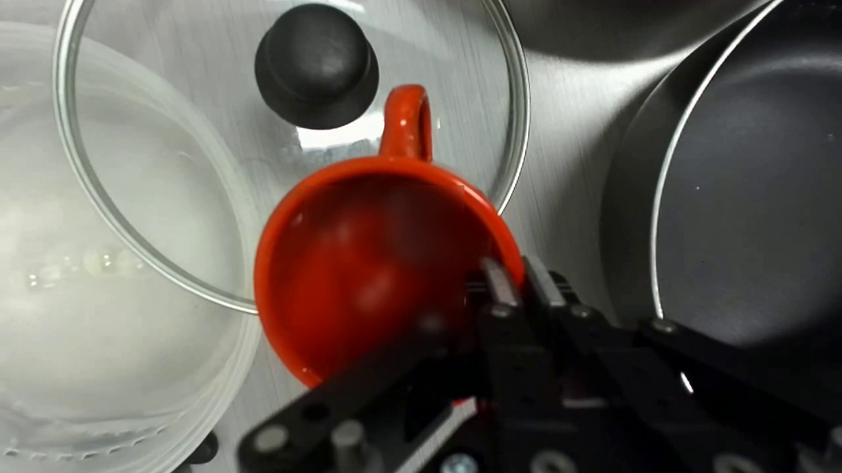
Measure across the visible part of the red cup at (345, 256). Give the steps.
Physical size ≈ 8.5 cm
Edge pixels: (258, 310), (467, 183)
Apparent size = sqrt((467 - 258)^2 + (310 - 183)^2) = 245 px
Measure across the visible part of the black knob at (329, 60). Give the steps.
Physical size ≈ 6.0 cm
Edge pixels: (263, 99), (366, 39)
Apparent size = sqrt((366 - 263)^2 + (99 - 39)^2) = 119 px
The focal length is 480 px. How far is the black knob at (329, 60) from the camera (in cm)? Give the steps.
Depth = focal length * physical size / apparent size = 480 * 6.0 / 119 = 24.2 cm
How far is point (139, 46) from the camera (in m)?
0.32
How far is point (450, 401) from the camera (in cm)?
12.3
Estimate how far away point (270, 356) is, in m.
0.33
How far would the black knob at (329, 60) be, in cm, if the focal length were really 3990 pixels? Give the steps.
Depth = focal length * physical size / apparent size = 3990 * 6.0 / 119 = 201.2 cm
